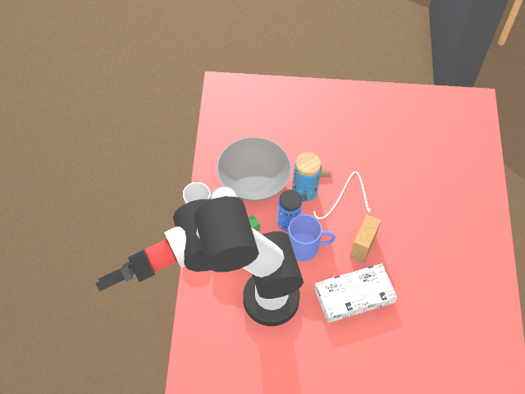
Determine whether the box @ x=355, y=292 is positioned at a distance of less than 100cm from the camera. no
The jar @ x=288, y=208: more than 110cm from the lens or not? yes
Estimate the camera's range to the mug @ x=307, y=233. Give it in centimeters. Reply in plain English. Maybe 198cm.
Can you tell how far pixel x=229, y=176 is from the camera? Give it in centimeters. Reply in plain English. 205cm or so.
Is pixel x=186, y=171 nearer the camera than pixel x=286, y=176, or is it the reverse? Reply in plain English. It's pixel x=286, y=176.
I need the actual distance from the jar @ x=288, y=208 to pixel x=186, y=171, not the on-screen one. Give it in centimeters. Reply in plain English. Straight line: 113cm.
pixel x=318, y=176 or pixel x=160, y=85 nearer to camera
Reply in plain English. Pixel x=318, y=176, it seems.
